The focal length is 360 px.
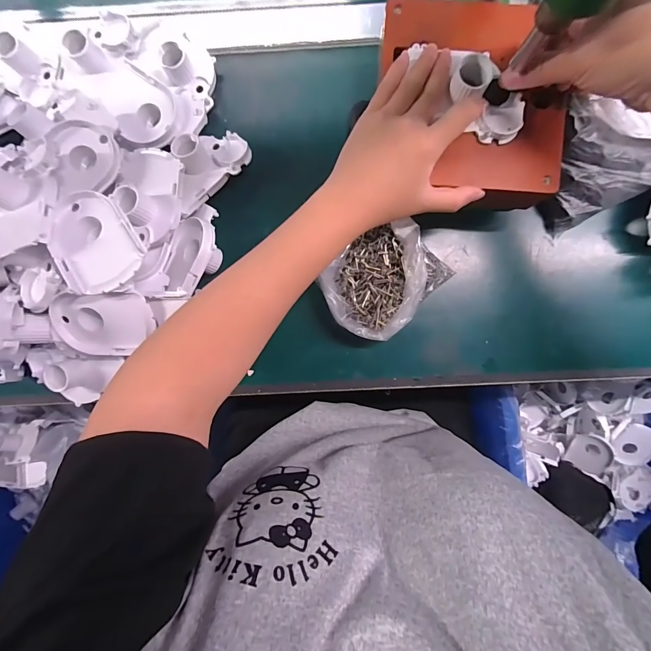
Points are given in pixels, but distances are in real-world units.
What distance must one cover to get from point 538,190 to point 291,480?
1.006ft

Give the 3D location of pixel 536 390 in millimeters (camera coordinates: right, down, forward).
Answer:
(415, 128, 699)

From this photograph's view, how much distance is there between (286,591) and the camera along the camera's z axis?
8.06 inches

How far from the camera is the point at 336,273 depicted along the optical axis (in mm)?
325

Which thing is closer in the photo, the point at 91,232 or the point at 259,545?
the point at 259,545

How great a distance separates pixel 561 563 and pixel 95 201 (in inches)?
16.62

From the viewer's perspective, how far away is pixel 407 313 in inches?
12.91

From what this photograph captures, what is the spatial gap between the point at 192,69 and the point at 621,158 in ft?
1.342

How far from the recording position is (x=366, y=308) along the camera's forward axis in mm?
333

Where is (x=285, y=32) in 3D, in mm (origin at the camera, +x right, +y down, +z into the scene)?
(-40, -298, 360)

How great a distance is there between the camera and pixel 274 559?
215 millimetres

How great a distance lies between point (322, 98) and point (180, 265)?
0.754ft

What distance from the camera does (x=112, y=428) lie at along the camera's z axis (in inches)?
8.54

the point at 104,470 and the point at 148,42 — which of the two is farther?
the point at 148,42

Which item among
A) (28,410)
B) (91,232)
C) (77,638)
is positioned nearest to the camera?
(77,638)

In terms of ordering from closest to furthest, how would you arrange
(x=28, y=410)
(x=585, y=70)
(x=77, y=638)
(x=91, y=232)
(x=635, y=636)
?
(x=77, y=638), (x=635, y=636), (x=585, y=70), (x=91, y=232), (x=28, y=410)

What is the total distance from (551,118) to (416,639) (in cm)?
37.1

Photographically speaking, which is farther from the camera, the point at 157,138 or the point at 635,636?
the point at 157,138

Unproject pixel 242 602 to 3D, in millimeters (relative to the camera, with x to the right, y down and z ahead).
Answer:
(-45, 151, 193)

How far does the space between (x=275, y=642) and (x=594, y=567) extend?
0.185m

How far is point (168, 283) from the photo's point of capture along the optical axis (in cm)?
34.0

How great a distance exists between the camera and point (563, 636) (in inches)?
6.99

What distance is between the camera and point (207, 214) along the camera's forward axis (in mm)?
334
